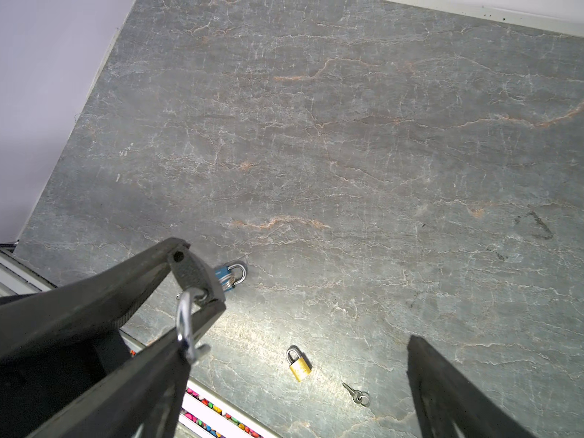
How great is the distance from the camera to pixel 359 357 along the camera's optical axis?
0.368m

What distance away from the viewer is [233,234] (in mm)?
435

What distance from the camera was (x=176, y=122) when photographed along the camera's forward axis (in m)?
0.494

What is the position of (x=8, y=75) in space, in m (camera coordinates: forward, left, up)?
(0.463, 0.528, 0.251)

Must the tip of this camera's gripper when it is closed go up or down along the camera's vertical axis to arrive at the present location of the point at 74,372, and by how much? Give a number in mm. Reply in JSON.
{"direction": "down", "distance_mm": 22}

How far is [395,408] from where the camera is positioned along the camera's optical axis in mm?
350

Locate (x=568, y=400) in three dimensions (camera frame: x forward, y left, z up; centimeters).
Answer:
(31.2, -35.4, -21.9)

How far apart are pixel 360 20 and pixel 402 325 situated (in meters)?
0.500

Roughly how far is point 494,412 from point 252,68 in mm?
540

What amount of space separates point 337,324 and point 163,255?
319mm

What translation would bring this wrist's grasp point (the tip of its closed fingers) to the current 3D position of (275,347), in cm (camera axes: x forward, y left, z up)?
(29.9, 2.7, -14.2)

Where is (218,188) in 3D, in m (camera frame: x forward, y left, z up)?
(0.454, 0.134, 0.054)

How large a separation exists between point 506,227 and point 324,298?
0.285 m

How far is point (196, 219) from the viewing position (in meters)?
0.454

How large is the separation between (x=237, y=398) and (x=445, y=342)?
0.322 meters

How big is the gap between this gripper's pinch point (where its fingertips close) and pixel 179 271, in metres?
0.065

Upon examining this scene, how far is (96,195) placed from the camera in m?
0.509

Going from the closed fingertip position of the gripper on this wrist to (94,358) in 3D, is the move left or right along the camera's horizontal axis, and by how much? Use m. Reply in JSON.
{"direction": "left", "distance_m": 0.107}

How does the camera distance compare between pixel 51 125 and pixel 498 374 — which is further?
pixel 51 125

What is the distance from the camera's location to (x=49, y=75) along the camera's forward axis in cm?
50.8

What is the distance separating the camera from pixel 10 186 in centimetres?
51.5

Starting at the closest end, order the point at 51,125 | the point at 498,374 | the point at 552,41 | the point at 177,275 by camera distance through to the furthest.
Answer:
the point at 177,275
the point at 498,374
the point at 552,41
the point at 51,125

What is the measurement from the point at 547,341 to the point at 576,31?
1.470 feet

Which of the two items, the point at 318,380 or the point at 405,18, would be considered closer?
the point at 318,380

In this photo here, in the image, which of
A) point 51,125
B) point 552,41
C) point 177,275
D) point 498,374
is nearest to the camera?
point 177,275

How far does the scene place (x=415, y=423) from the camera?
34.3 centimetres
